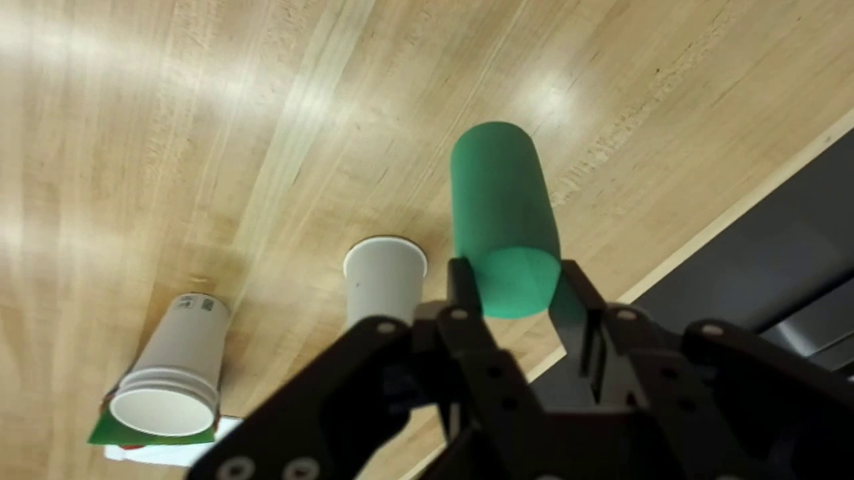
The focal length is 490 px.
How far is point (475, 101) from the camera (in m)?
0.354
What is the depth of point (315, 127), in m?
0.364
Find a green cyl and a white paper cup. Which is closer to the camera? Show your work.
Green cyl: at (505, 229), depth ≈ 16.0 cm
White paper cup: at (387, 261), depth ≈ 42.2 cm
Depths: 16.0 < 42.2
Closer to the camera: green cyl
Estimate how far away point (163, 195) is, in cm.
40.1
